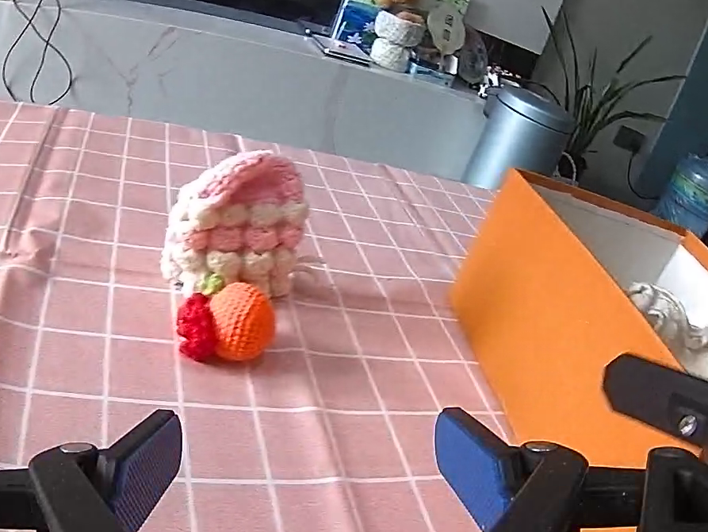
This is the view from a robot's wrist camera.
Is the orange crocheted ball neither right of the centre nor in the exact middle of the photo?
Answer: yes
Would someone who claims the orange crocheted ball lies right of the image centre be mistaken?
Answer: yes
